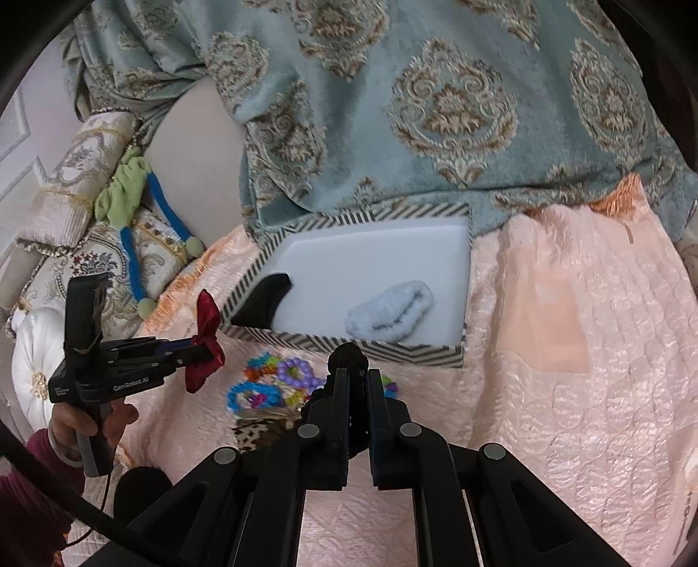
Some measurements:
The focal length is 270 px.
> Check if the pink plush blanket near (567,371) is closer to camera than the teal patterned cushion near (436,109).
Yep.
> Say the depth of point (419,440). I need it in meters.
0.072 m.
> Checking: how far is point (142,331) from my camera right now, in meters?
0.531 m.
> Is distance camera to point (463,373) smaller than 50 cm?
Yep.
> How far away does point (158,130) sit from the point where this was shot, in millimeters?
567 mm.
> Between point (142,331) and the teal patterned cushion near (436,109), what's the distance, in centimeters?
78.8 cm.
